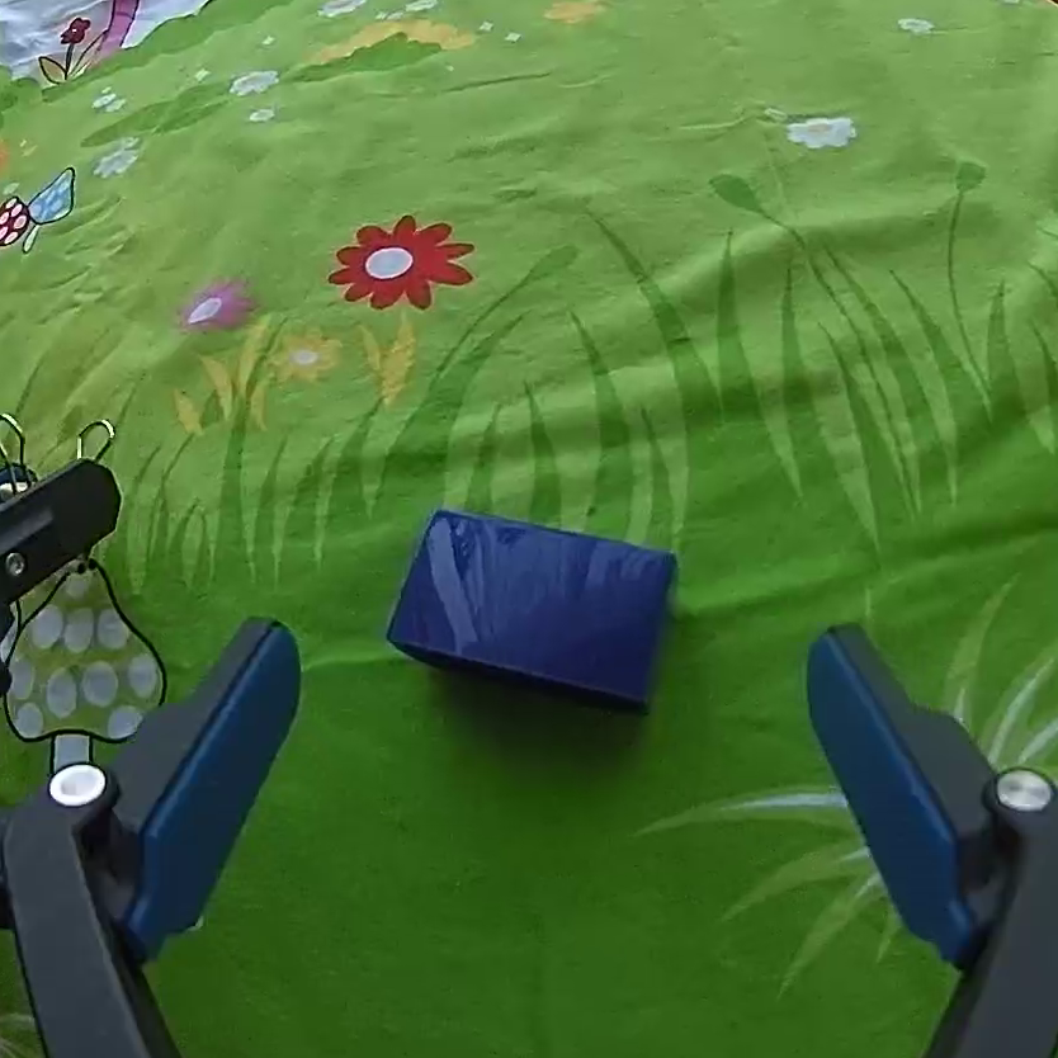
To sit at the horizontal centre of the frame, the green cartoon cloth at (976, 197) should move left.
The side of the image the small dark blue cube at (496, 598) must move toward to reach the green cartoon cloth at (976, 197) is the right.
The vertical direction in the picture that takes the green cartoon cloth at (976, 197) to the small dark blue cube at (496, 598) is down.
